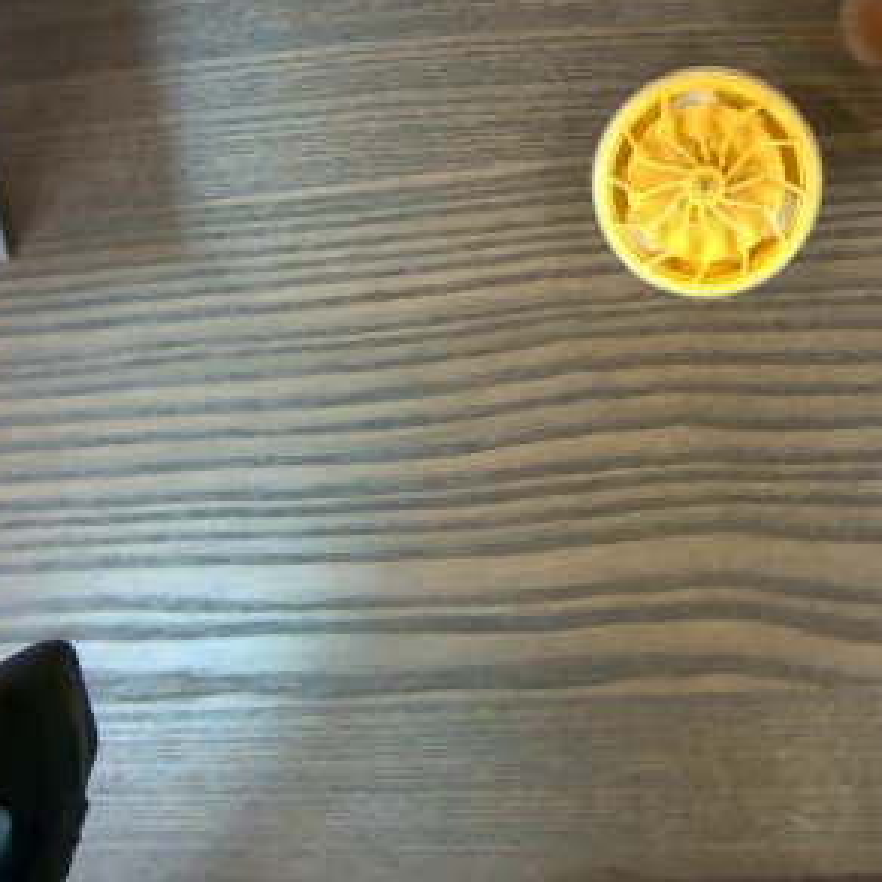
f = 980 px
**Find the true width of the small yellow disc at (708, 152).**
Somewhere near 5.0 cm.

